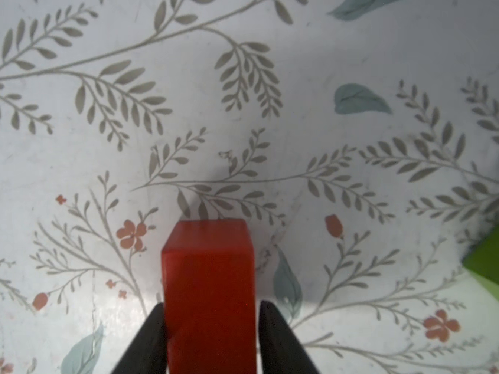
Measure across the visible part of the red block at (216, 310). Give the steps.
Real size ≈ 2.8 cm
Opposite edges: (164, 312), (255, 310)
Size in the image = sqrt((255 - 164)^2 + (312 - 310)^2) = 91 px
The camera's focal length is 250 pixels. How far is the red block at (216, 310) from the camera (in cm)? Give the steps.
Depth = focal length * real size / size in the image = 250 * 2.8 / 91 = 7.7 cm
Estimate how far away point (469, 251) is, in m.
0.105
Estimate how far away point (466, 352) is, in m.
0.110
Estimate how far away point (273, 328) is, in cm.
8.0
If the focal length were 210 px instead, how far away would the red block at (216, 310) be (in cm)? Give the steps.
Depth = focal length * real size / size in the image = 210 * 2.8 / 91 = 6.5 cm
